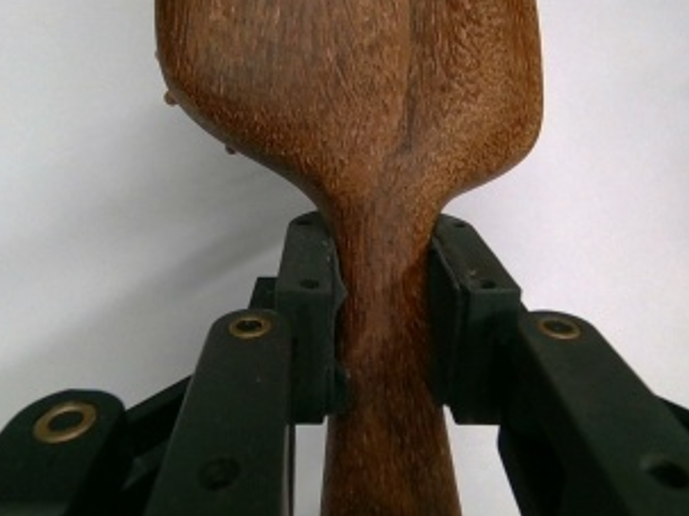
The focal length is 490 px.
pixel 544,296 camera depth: 18.8 centimetres
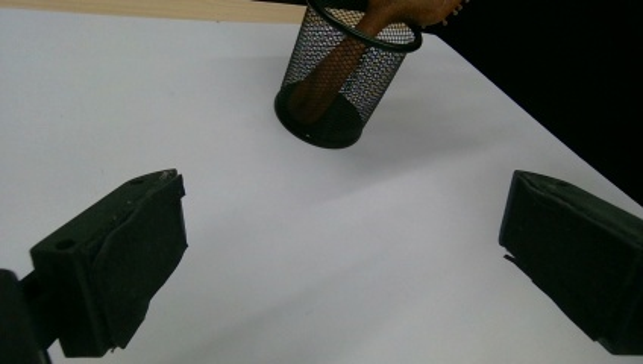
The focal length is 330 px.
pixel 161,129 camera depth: 22.3 centimetres
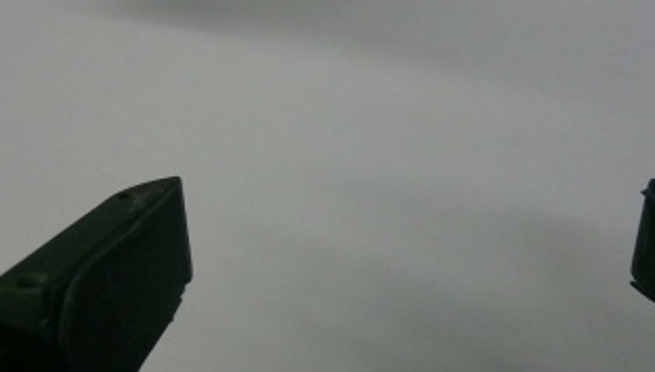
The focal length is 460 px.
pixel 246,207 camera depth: 17.5 centimetres
